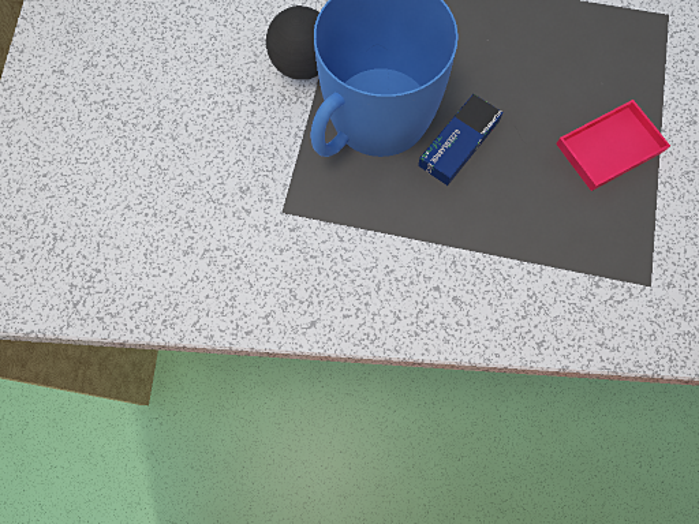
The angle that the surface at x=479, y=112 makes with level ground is 0°.
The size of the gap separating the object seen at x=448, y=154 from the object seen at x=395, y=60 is 0.4 in.
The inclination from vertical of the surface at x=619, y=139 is 90°.
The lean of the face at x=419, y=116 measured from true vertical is 3°.
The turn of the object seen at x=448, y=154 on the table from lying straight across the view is 52°.
